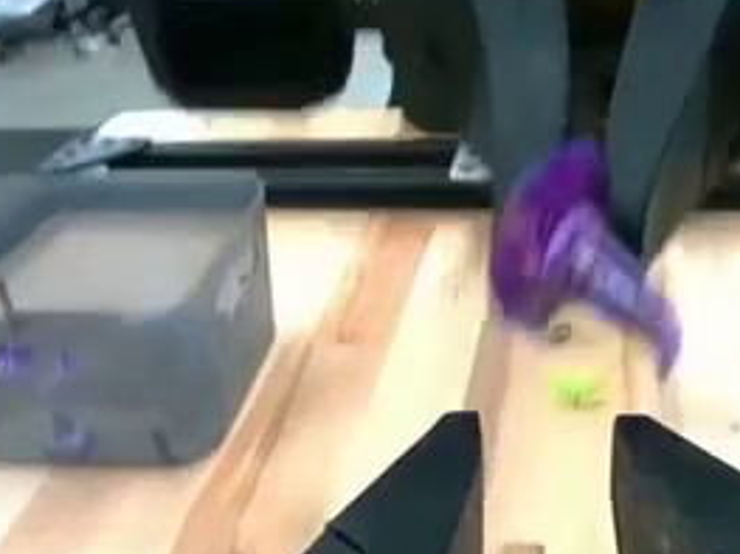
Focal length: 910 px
depth to the point at (x=429, y=229) (millimeters) = 568
sensor-to-purple trinket at pixel (x=564, y=268) distance (millimeters) = 93
estimated depth of the point at (x=679, y=282) (millimeters) = 478
the point at (x=37, y=220) distance from viewpoint (millimeters) = 554
direct distance the point at (x=429, y=229)–the purple trinket at pixel (x=564, y=268) (millimeters) = 477
distance camera to the point at (x=350, y=167) (millimeters) = 635
camera range gap the point at (x=21, y=147) over the point at (x=550, y=271) (millimeters) = 3108
